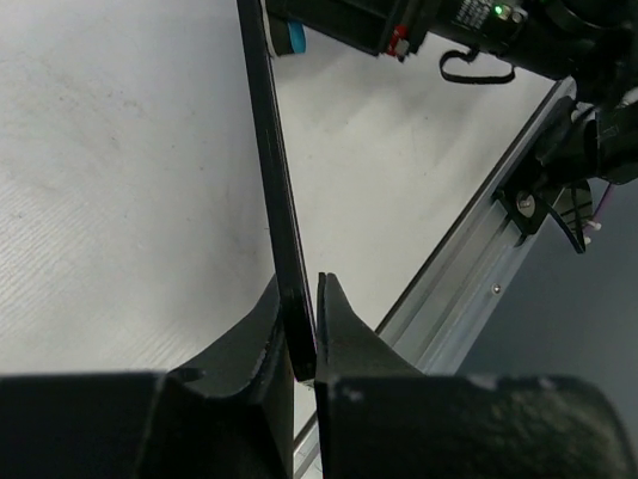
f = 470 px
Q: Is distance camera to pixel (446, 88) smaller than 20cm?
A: no
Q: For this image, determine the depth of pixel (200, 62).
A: approximately 35.2cm
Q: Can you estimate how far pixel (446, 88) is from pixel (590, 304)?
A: approximately 31.3cm
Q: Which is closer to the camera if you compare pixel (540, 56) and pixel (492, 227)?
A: pixel (540, 56)
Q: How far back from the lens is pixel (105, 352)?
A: approximately 29.9cm
